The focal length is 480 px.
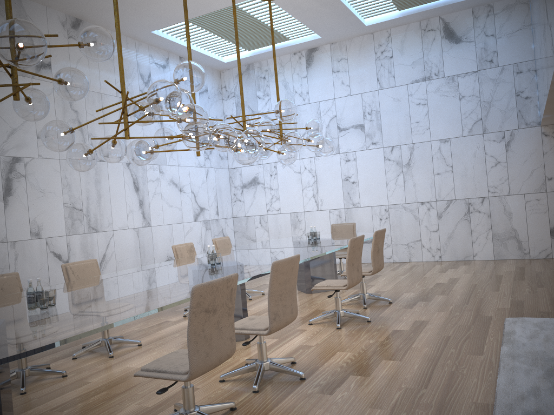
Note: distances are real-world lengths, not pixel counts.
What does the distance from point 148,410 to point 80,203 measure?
5.39 metres

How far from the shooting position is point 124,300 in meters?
3.45

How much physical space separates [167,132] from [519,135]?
6915 millimetres

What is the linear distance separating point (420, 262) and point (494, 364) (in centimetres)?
624

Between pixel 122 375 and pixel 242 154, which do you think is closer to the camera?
pixel 122 375

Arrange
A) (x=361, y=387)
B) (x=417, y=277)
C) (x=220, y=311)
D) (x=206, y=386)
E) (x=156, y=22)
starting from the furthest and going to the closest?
(x=156, y=22) > (x=417, y=277) > (x=206, y=386) > (x=361, y=387) > (x=220, y=311)

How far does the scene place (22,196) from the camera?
283 inches

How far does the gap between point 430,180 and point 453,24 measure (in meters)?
3.16

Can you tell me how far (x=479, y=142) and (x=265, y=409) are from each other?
7849 mm

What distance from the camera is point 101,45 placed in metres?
3.76

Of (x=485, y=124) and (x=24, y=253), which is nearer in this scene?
(x=24, y=253)

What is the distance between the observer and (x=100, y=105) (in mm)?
8647

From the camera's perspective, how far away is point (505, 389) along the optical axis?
3306 mm

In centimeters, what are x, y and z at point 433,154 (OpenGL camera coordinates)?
(324, 109, -991)

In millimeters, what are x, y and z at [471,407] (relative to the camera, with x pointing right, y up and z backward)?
(1263, -1301, -3115)

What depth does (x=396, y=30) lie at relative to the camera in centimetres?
1015

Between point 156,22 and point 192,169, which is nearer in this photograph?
point 156,22

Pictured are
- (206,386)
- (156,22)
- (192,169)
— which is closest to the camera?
(206,386)

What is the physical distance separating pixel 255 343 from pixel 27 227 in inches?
169

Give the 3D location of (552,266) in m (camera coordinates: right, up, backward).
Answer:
(4.66, -1.00, -8.13)

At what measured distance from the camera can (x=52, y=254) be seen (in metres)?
7.55

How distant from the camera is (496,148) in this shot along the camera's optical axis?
9362 mm

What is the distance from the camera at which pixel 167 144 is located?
537 centimetres
